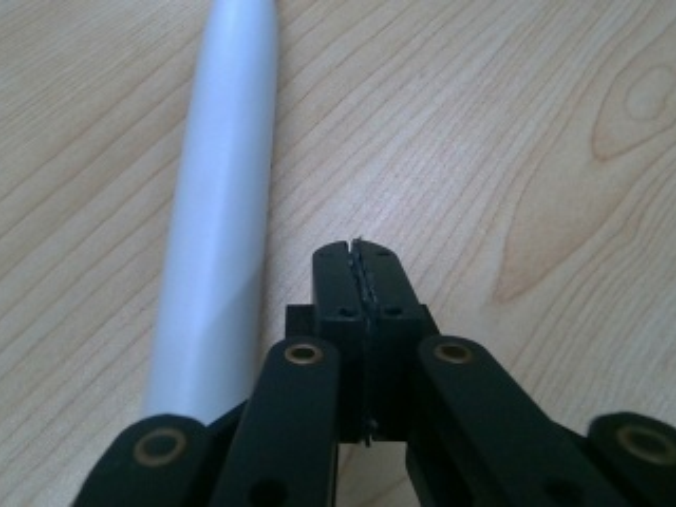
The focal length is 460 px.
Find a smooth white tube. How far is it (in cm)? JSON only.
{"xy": [210, 296], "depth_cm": 11.3}
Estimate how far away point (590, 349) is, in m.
0.121
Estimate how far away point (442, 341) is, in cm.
7.5
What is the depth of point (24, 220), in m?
0.139
